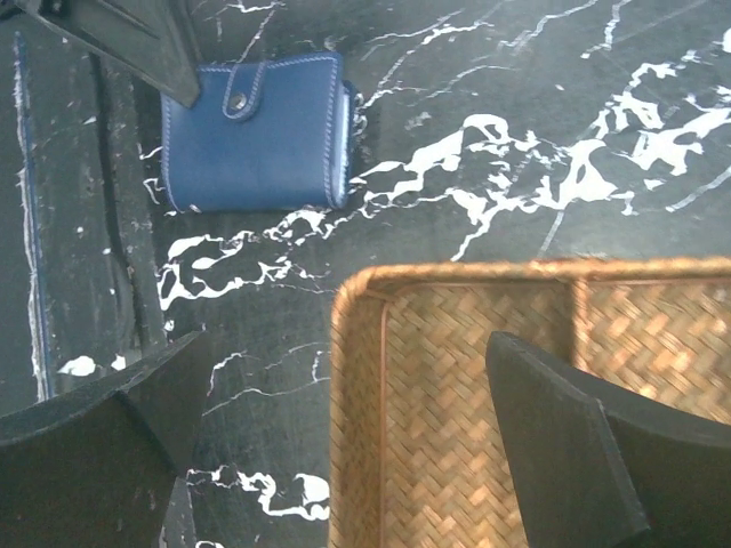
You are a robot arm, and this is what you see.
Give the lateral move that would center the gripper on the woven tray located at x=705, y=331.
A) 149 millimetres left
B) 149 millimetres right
B
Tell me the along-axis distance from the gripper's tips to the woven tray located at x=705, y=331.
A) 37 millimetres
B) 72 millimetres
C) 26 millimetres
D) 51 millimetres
C
